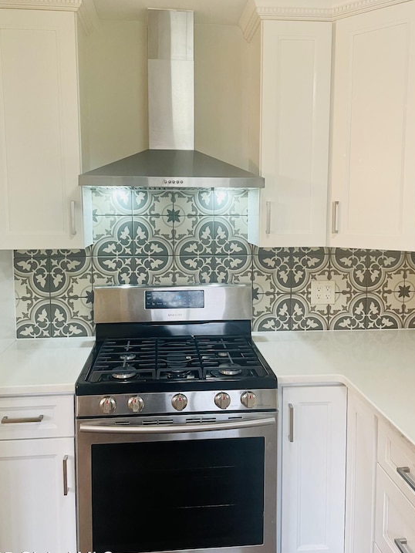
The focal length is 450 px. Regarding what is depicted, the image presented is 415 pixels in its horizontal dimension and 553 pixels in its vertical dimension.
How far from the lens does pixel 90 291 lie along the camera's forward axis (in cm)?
225

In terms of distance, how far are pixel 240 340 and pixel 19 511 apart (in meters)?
1.14

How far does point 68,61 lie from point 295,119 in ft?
3.24

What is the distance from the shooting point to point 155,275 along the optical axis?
227 cm

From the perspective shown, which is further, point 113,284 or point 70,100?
point 113,284

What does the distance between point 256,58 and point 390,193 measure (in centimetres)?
86

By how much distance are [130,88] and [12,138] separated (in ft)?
2.09

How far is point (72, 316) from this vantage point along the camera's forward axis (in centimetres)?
225

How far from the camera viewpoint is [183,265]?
2.28m

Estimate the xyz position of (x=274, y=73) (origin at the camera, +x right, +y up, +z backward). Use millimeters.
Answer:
(288, 874, -1908)

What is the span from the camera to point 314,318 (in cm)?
238

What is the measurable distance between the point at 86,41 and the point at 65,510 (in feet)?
6.64

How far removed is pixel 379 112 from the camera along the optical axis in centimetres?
183

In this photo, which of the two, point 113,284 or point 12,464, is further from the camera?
point 113,284

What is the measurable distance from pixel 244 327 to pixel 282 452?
26.2 inches

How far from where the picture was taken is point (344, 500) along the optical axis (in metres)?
1.85

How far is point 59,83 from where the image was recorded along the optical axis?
182 centimetres

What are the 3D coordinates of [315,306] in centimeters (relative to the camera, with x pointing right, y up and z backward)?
(57, -16, -237)

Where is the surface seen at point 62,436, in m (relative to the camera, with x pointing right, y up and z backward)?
(-0.55, -0.60, -1.72)

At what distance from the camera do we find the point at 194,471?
1.74m
